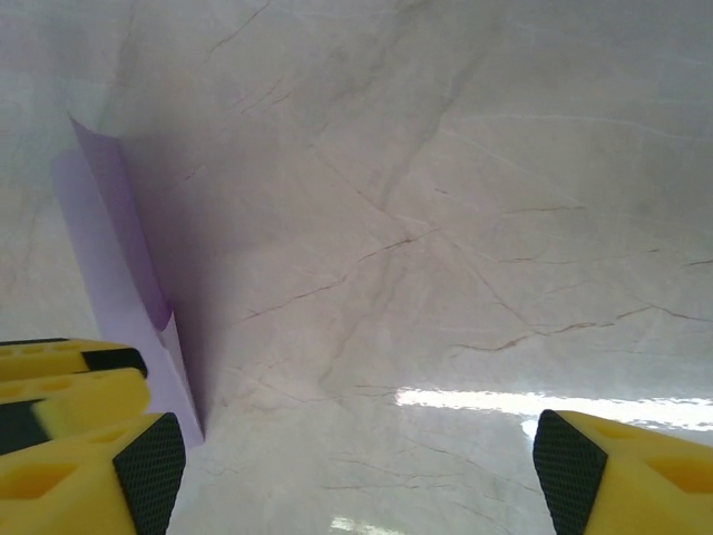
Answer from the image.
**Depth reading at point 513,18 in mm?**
135

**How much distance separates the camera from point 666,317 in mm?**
132

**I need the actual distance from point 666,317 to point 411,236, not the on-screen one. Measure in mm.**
87

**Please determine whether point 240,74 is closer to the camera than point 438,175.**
nope

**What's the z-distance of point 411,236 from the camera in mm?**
171

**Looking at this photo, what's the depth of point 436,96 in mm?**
153

